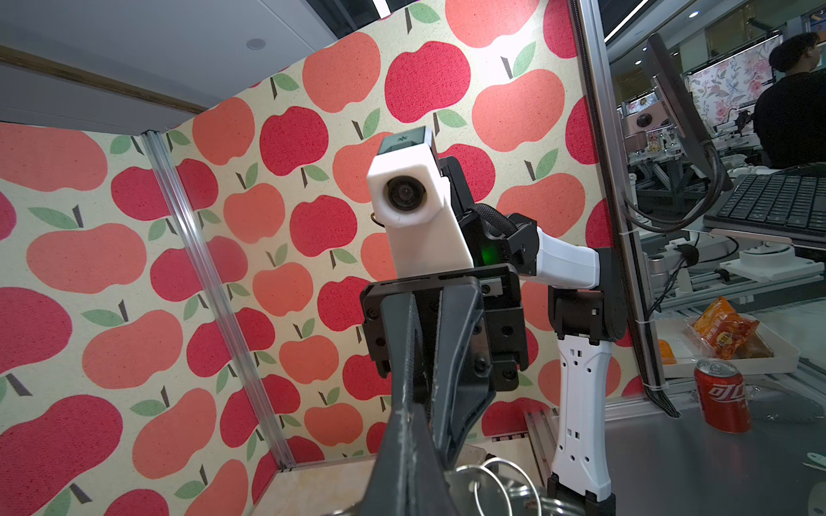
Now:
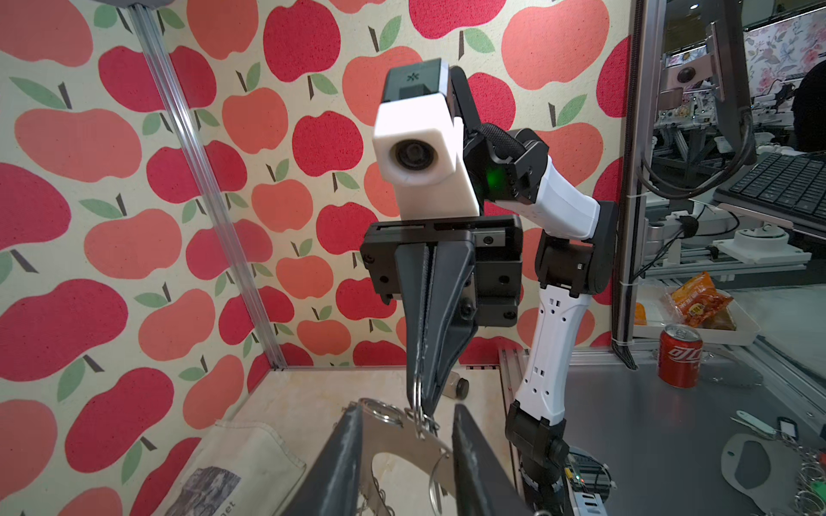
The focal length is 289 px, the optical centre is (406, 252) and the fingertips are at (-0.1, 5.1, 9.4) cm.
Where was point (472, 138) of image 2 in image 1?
[467, 215]
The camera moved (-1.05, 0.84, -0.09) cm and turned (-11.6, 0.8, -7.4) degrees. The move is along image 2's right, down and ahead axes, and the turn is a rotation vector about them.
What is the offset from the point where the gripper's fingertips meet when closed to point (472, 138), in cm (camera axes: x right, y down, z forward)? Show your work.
In image 1: (467, 215)
Lens distortion: small, but non-square pixels can throw off triangulation
Estimated depth ≈ 24.8 cm
Right of the camera ≈ 5.7 cm
Down from the camera ≈ -9.2 cm
Offset = (right, down, depth) - fingertips = (5.7, -9.2, 24.8) - (-0.1, 5.1, 9.4) = (5.8, -14.3, 15.4) cm
Would the fingertips close on that exact spot? no
